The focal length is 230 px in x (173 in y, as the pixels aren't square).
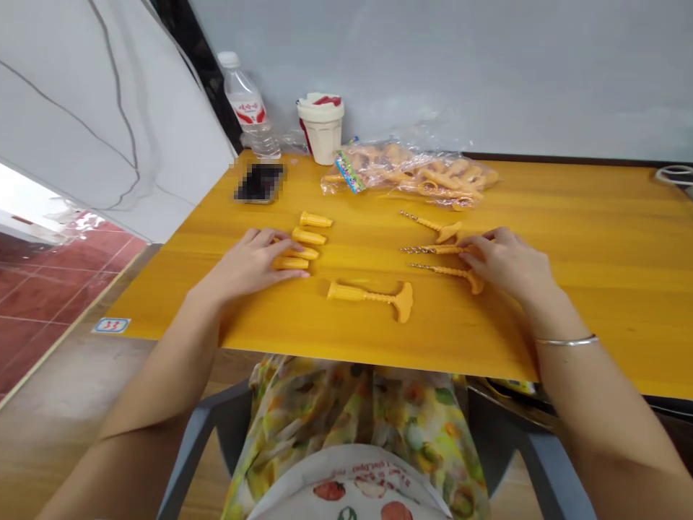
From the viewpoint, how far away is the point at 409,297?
325 millimetres

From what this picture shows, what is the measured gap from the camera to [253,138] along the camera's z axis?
1.671 feet

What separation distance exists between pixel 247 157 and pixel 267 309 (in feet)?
1.682

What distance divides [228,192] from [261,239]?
267 millimetres

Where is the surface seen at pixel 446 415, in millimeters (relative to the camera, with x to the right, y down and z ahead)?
(177, 362, 404)

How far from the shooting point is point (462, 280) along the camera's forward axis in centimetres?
34.8

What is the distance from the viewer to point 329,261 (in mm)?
374

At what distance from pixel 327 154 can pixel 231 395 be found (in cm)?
69.3

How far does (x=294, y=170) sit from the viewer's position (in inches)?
20.75

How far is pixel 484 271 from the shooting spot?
300 millimetres

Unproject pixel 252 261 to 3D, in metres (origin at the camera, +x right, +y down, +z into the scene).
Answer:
(-0.113, 0.001, 0.276)

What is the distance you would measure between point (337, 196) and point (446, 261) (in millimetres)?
280

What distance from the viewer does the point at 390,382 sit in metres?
0.450

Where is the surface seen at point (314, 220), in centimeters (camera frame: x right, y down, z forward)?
(-5.6, -9.3, 40.6)

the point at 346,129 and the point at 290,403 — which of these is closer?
the point at 290,403

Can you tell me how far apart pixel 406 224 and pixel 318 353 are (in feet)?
1.043

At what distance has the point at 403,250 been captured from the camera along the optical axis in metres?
0.375

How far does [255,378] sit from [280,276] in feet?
1.362

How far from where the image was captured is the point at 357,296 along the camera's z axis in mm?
317
